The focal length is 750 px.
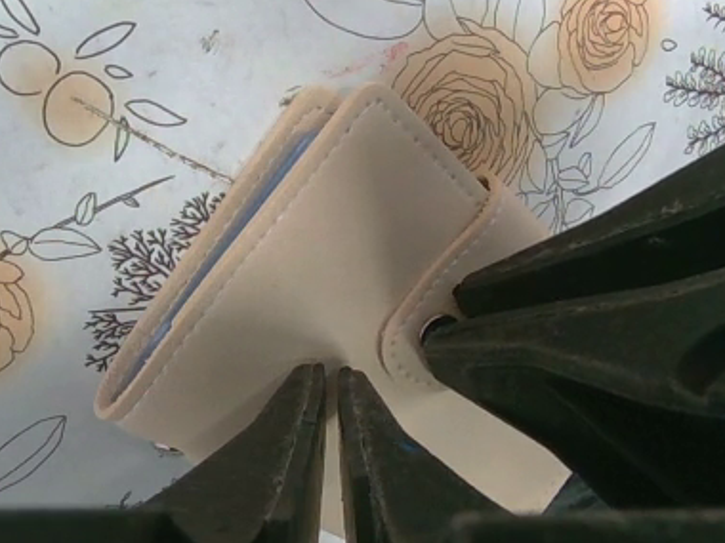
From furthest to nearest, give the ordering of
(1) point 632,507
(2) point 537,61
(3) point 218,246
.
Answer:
(2) point 537,61 > (3) point 218,246 > (1) point 632,507

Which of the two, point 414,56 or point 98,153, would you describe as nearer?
point 98,153

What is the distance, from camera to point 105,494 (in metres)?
0.150

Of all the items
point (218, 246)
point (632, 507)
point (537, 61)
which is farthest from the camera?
point (537, 61)

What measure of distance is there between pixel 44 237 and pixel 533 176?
0.106 meters

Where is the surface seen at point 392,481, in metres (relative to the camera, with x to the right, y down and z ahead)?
(0.003, 0.025, 0.088)

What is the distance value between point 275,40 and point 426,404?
8.1 centimetres

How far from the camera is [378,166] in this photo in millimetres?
141

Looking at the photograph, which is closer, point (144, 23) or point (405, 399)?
point (144, 23)

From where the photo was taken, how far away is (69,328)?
137 mm

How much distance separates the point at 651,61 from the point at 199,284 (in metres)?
0.118

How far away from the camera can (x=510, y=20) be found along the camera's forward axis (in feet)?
0.523

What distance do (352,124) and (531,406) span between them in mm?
59

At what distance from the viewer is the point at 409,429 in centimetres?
16.2

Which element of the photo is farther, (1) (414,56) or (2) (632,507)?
(1) (414,56)

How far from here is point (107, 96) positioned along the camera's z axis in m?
0.129

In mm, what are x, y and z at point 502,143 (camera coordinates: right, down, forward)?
(31, -28, 168)

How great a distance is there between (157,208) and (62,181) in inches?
0.68

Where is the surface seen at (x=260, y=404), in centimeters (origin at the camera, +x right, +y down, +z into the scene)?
(-2.0, 2.6, 14.5)

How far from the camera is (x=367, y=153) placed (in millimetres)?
139

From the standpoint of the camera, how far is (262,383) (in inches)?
5.64

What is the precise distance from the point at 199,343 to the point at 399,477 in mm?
58

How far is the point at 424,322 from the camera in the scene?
154 mm
